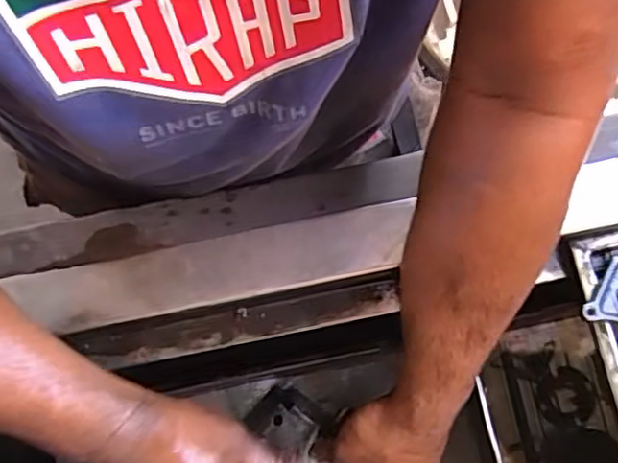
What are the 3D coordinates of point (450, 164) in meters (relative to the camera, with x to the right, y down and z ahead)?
(0.084, -0.040, 0.387)

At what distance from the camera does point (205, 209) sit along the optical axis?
0.493 meters

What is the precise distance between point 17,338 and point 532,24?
33.4 centimetres

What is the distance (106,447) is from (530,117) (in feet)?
1.038

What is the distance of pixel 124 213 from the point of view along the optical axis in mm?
496

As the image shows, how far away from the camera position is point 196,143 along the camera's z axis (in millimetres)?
388

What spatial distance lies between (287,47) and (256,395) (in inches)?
14.53

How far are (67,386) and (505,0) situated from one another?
32.7 centimetres

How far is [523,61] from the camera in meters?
0.320

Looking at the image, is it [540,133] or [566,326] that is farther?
[566,326]

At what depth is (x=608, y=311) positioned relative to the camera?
45.7cm

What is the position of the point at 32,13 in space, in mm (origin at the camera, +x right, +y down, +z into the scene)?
(-112, -88, 280)

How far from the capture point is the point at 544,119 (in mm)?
334

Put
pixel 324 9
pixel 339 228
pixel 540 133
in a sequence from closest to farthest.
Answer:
pixel 324 9 < pixel 540 133 < pixel 339 228

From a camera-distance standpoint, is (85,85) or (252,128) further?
(252,128)

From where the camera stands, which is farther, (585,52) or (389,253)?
(389,253)

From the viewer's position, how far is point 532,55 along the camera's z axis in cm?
31.4

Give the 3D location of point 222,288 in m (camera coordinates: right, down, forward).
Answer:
(-0.061, 0.040, 0.479)

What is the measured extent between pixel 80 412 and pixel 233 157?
0.582 feet

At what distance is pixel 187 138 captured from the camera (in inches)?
15.05

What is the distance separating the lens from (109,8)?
296mm

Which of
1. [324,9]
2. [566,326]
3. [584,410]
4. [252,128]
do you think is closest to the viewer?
[324,9]

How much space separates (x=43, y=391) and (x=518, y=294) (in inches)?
11.53
